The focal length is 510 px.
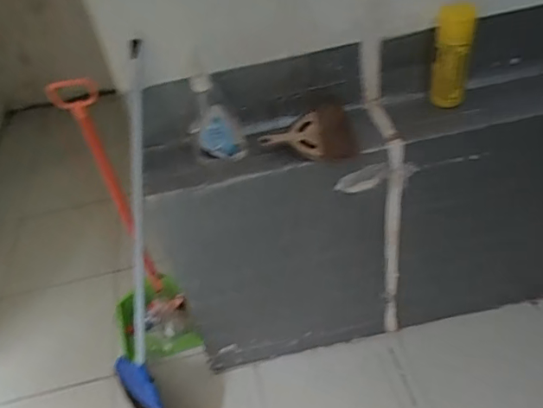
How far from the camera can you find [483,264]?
126.1 centimetres

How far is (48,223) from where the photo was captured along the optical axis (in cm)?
180.8

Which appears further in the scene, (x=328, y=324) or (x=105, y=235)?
(x=105, y=235)

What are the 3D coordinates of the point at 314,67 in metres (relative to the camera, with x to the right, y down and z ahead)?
(0.083, -0.263, 0.975)

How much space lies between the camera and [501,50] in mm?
1009

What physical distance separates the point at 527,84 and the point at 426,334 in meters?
0.708

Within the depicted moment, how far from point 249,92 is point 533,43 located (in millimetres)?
570

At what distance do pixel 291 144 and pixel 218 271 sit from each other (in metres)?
0.351

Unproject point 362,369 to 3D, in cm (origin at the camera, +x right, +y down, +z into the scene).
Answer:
(24.8, 45.0, 137.5)

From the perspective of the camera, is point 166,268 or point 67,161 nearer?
point 166,268

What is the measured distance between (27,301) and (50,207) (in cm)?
34.3

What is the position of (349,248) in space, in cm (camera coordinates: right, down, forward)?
(17.5, 10.0, 113.3)

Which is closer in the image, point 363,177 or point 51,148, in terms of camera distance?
point 363,177

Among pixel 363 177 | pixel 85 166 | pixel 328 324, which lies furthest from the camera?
pixel 85 166

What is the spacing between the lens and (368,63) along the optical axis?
1.001 m

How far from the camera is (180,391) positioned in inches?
51.59

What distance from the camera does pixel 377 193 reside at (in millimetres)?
1036

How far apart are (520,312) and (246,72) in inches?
40.29

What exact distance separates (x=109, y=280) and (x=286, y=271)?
0.792 metres

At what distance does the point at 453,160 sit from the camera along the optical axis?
101.6cm

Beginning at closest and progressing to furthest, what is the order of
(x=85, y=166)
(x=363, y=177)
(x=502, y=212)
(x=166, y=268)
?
(x=363, y=177)
(x=502, y=212)
(x=166, y=268)
(x=85, y=166)

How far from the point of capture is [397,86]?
1050 millimetres

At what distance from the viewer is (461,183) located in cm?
106.5
